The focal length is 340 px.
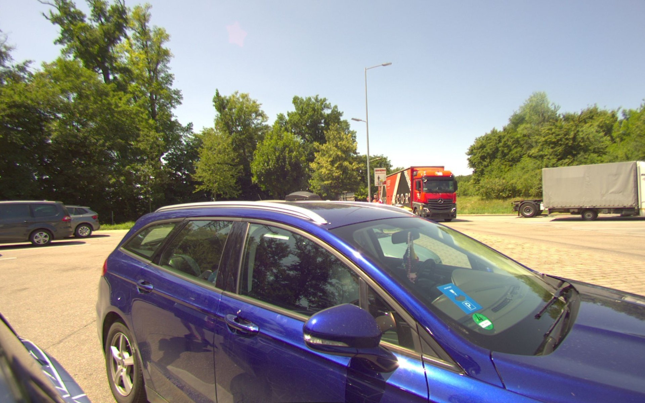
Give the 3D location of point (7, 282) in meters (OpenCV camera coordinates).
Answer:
(-6.03, 1.56, 6.53)

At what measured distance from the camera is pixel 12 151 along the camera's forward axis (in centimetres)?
2105

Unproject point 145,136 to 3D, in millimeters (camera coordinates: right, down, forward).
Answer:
(-14235, -5130, 27796)

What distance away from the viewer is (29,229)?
12.4 m

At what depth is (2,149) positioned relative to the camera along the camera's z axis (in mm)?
20668

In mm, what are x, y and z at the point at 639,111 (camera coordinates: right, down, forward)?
(34923, -9408, 36359)

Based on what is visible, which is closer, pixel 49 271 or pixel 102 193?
pixel 49 271

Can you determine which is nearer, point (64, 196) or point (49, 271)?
point (49, 271)

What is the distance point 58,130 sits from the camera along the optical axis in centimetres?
2226

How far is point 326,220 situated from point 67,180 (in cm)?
3110

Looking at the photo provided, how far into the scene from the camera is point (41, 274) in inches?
292

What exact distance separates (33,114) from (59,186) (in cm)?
525

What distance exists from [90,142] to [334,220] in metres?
28.7

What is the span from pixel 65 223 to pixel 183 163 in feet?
80.9

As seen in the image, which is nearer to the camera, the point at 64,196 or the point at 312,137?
the point at 64,196

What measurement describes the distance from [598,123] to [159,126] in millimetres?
50650

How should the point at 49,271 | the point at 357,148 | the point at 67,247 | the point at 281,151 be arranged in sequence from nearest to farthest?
the point at 49,271
the point at 67,247
the point at 357,148
the point at 281,151

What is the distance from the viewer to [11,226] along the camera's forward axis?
12.1 meters

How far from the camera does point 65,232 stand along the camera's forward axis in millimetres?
13124

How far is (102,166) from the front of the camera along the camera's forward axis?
1030 inches

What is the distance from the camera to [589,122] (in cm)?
4042

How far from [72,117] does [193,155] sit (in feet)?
51.6

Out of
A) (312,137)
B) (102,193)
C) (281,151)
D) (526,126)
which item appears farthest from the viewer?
(312,137)
